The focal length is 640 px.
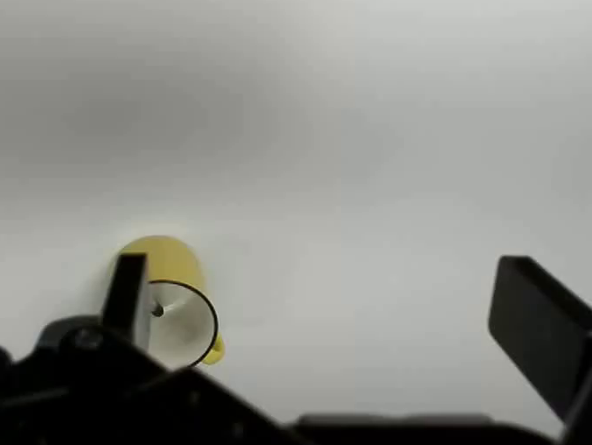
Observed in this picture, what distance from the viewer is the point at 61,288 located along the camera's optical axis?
1.902 feet

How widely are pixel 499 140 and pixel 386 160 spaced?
108mm

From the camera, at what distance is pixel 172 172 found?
55.4 cm

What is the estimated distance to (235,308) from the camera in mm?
641

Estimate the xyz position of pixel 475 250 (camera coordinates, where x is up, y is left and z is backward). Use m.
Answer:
(-0.027, -0.177, -0.679)

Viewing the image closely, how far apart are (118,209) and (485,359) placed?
0.45 m

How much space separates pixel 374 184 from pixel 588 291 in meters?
0.29

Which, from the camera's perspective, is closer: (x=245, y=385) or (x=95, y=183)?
(x=95, y=183)

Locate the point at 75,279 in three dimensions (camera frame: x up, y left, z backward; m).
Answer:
(-0.054, 0.205, -0.579)

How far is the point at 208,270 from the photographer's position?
2.008 feet

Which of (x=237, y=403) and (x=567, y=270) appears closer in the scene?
(x=237, y=403)

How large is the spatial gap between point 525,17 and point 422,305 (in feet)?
0.97

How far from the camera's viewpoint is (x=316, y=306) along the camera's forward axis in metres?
0.66

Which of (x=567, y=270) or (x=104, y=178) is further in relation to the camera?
(x=567, y=270)

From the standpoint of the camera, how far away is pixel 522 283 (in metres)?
0.15

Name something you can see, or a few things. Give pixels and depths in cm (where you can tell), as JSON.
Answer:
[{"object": "cup", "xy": [176, 264], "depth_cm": 54.5}, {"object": "pen", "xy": [158, 311]}]

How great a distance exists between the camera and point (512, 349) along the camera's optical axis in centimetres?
16.0

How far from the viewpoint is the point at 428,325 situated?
713 mm
